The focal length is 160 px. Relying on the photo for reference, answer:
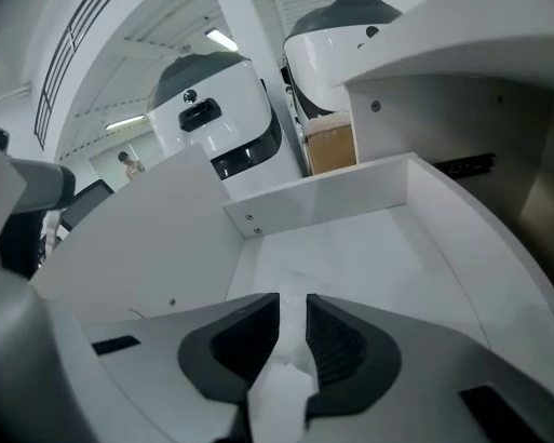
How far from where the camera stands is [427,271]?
0.435 feet

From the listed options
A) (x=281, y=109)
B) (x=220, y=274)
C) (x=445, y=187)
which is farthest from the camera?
(x=281, y=109)

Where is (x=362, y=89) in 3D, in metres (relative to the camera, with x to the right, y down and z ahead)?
(0.099, -0.160, 0.145)

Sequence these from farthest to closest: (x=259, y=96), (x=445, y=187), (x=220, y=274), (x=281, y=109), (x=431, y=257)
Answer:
(x=281, y=109) → (x=259, y=96) → (x=220, y=274) → (x=431, y=257) → (x=445, y=187)

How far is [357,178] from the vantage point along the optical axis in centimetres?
19.9

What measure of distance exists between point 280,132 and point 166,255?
0.668m

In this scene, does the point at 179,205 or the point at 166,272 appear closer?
the point at 166,272

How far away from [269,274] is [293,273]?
34mm

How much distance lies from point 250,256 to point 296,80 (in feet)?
2.357

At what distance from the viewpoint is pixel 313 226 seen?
9.94 inches

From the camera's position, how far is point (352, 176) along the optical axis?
19.8 centimetres

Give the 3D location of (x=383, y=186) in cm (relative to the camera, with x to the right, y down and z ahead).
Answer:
(15.1, -4.9, 19.8)

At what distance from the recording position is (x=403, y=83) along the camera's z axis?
0.414 feet

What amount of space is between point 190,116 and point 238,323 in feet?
2.305

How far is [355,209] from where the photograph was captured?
227mm

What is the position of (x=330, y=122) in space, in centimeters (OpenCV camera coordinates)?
(11.0, -20.8, 29.5)

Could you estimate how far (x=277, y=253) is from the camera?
0.787 ft

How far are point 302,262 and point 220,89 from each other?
0.644 metres

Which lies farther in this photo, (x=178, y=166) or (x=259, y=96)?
(x=259, y=96)

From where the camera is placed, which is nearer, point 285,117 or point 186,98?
point 186,98

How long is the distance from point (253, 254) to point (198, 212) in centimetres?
10.4

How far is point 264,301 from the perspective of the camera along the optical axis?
97mm

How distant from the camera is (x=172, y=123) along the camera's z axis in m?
0.527
